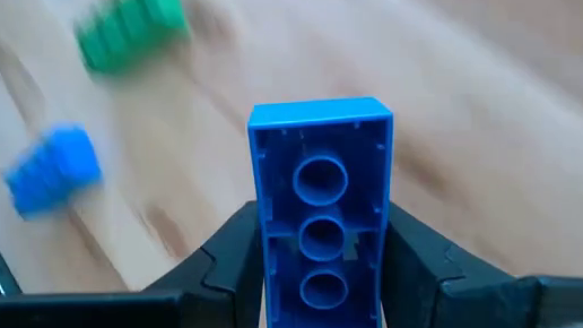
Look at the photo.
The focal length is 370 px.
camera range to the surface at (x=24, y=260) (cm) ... 27.3
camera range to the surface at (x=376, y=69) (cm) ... 15.9
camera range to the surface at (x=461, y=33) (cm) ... 14.4
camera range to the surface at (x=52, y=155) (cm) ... 21.8
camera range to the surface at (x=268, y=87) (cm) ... 18.1
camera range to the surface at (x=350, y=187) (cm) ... 8.7
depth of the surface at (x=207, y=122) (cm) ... 19.7
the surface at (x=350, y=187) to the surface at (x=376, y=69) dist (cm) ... 8.8
